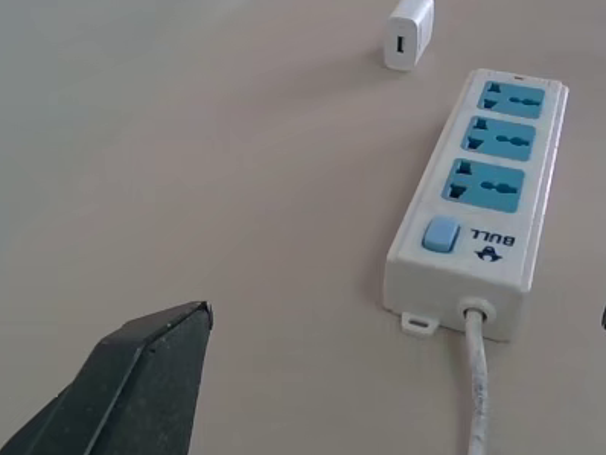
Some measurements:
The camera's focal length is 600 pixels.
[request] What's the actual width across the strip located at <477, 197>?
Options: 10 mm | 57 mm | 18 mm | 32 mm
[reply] 57 mm
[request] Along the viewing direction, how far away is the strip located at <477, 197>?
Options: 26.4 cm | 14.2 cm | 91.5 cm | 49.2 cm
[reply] 26.4 cm
